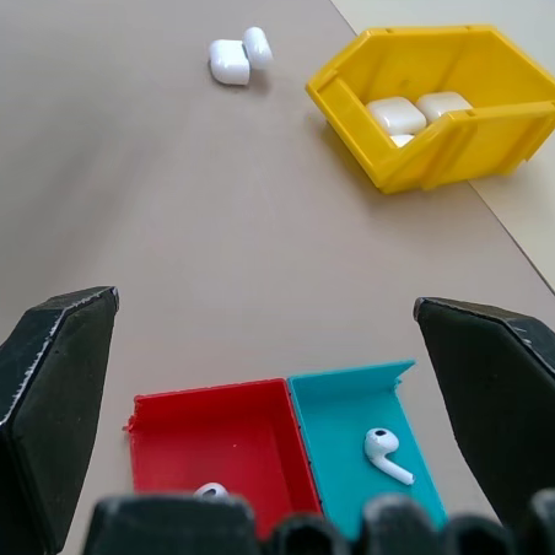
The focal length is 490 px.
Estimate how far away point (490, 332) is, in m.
0.076
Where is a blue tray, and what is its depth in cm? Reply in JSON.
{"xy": [338, 404], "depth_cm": 25.6}
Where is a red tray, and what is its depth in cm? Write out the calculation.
Position in the image: (232, 436)
Edges: (132, 474), (305, 453)
Span in pixels = √((305 - 132)² + (474 - 453)²) = 174 px
Actual span ≈ 7.8 cm
Distance from the camera = focal length × actual span / span in pixels = 490 × 7.8 / 174 = 22.0 cm
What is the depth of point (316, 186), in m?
0.364
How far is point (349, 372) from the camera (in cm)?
24.0
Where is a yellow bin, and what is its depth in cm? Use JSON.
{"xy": [458, 147], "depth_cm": 34.6}
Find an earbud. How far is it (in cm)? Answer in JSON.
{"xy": [382, 442], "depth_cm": 23.7}
